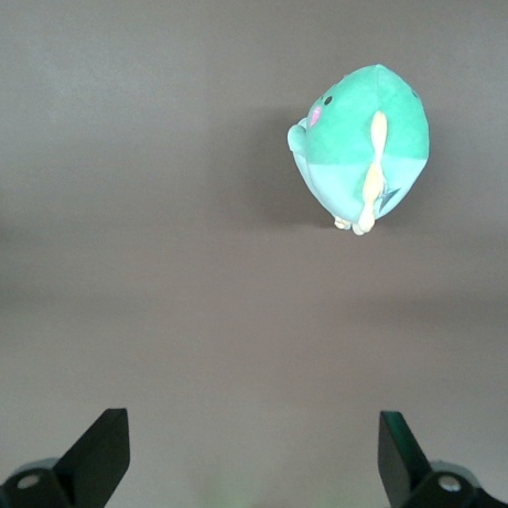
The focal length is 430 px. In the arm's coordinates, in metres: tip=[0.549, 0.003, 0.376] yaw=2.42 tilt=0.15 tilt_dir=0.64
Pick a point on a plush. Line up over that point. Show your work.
Plush: at (360, 146)
Going straight down, the gripper lands at: (283, 235)
Offset right in the image ≈ 0.065 m
Offset up in the image ≈ 0.103 m
Image right, in the arm's axes = (cos(yaw), sin(yaw)) = (cos(2.42), sin(2.42)) = (-0.751, 0.661)
Image up, in the arm's axes = (-sin(yaw), cos(yaw)) = (-0.661, -0.751)
Move = offset right * image right + offset up * image up = 0.065 * (-0.751, 0.661) + 0.103 * (-0.661, -0.751) = (-0.117, -0.034) m
Target = tip + move = (0.549, 0.003) + (-0.117, -0.034) = (0.432, -0.031) m
Distance to move = sqrt((-0.117)^2 + (-0.034)^2) = 0.122 m
Lined up to begin with (within 0.02 m)? 0.122 >= 0.02, so no
